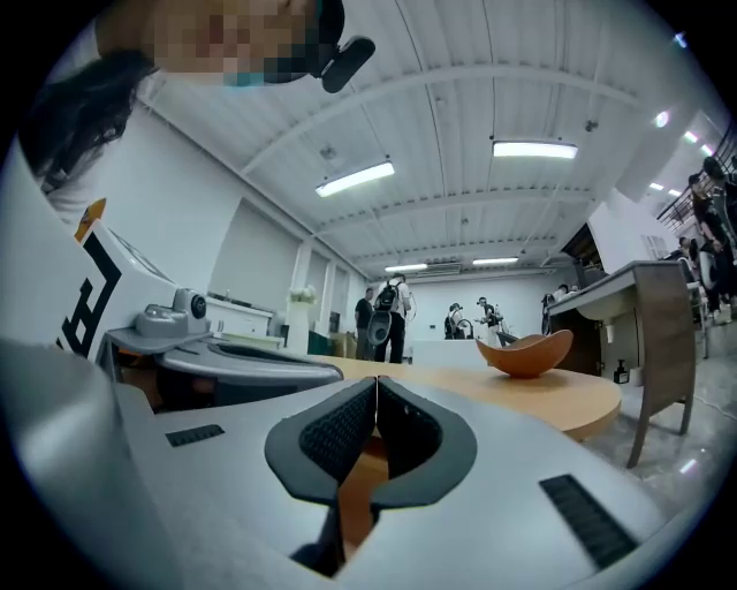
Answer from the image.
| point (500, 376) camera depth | 0.4 m |
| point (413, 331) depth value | 5.1 m |
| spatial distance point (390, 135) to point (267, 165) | 1.8 m |
